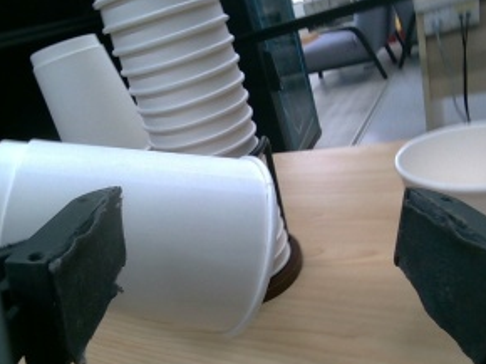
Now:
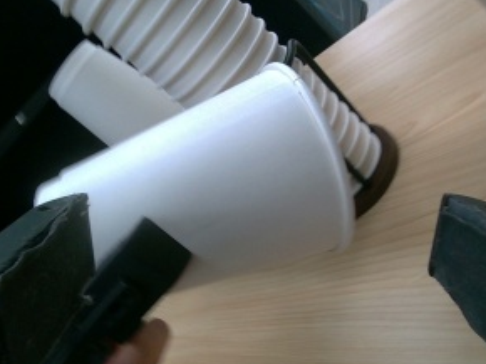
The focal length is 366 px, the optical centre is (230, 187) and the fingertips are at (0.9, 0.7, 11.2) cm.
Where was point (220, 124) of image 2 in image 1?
[190, 180]
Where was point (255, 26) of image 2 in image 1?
[245, 111]
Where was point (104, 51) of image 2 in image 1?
[106, 53]
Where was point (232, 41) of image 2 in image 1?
[222, 113]
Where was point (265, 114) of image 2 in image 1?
[230, 192]
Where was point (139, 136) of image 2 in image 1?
[121, 151]
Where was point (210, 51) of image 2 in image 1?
[201, 110]
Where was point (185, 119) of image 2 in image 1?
[165, 160]
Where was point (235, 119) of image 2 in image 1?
[204, 183]
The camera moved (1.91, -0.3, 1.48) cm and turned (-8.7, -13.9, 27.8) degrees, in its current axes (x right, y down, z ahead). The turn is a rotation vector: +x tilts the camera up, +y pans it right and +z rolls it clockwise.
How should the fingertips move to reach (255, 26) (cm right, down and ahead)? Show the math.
In image 1: (245, 111)
Lens distortion: small
With the camera's turn undone = (245, 111) rotated by (8.7, 13.9, -27.8) degrees = (281, 29)
Disparity in x = 281 − 255 = 26 px
Pixels from centre = 281 − 230 = 51 px
Depth = (focal length × move right − pixels from centre × move ahead) / disparity = (366 × 1.91 − 51 × 1.48) / 26 = (699.06 − 75.48) / 26 = 623.58 / 26 = 24.0 cm
Right of the camera ≈ 1.7 cm
Down from the camera ≈ -10.7 cm
From the fingertips = (right, down, depth) − fingertips = (1.7, -10.7, 24.0) − (0.9, 0.7, 11.2) = (0.8, -11.4, 12.8) cm
Between the fingers? no
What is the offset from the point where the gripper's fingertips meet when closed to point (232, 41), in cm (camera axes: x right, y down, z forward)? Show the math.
In image 1: (222, 113)
Lens distortion: small
With the camera's turn undone = (222, 113) rotated by (8.7, 13.9, -27.8) degrees = (260, 45)
Disparity in x = 260 − 232 = 28 px
Pixels from centre = 260 − 230 = 30 px
Depth = (focal length × move right − pixels from centre × move ahead) / disparity = (366 × 1.91 − 30 × 1.48) / 28 = (699.06 − 44.4) / 28 = 654.66 / 28 = 23.4 cm
Right of the camera = (x − centre x) × depth / focal length = (232 − 230) × 23.4 / 366 = 0.1 cm
Down from the camera = (y − centre y) × depth / focal length = (41 − 187) × 23.4 / 366 = -9.3 cm
From the fingertips = (right, down, depth) − fingertips = (0.1, -9.3, 23.4) − (0.9, 0.7, 11.2) = (-0.8, -10.0, 12.2) cm
Between the fingers? no
